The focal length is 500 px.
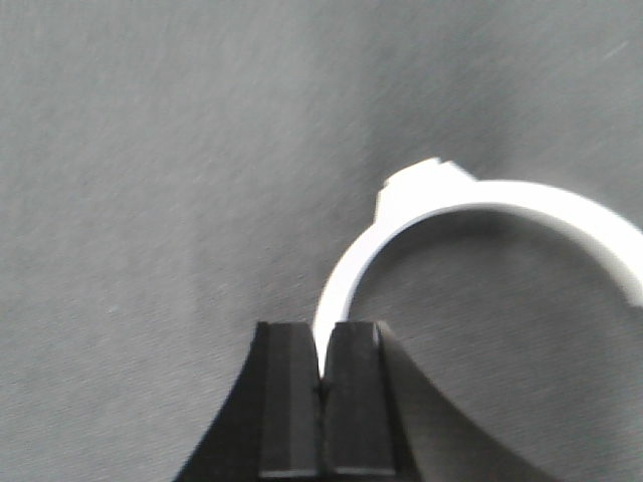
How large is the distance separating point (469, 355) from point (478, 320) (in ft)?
0.043

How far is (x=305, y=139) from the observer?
201mm

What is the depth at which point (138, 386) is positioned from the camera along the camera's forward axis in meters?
0.206

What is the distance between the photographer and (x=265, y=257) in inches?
7.86

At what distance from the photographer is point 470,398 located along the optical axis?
180mm

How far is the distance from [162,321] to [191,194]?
0.178 feet

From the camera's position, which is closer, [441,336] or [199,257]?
[441,336]

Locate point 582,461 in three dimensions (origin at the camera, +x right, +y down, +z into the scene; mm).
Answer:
(89, 81, 171)

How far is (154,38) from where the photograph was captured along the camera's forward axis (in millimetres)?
220

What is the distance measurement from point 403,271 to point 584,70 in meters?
0.099

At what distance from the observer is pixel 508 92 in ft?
0.615

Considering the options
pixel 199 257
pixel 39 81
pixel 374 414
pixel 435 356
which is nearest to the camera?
pixel 374 414

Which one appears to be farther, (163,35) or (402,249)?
(163,35)

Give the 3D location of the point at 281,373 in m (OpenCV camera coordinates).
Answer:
(-0.007, 0.026, 0.087)

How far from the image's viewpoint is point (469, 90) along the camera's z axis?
0.624 feet

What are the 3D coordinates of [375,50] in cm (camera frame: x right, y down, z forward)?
(2.2, -6.9, 19.9)

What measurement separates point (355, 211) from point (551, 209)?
2.71 inches

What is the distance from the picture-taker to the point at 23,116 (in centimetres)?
22.9

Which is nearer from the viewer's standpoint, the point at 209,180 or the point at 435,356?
the point at 435,356

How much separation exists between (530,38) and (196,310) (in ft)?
0.549

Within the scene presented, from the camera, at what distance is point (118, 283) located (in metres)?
0.212

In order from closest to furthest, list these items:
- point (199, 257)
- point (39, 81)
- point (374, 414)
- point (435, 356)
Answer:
point (374, 414) → point (435, 356) → point (199, 257) → point (39, 81)

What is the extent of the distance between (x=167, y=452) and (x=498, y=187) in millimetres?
163
